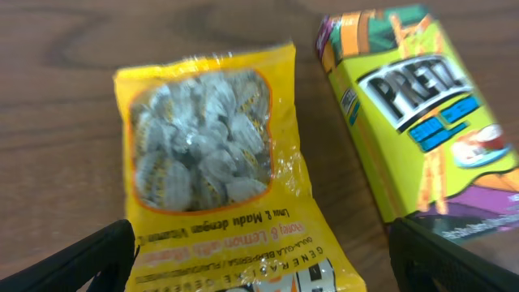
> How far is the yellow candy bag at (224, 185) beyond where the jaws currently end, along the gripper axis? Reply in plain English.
Looks like 4 cm.
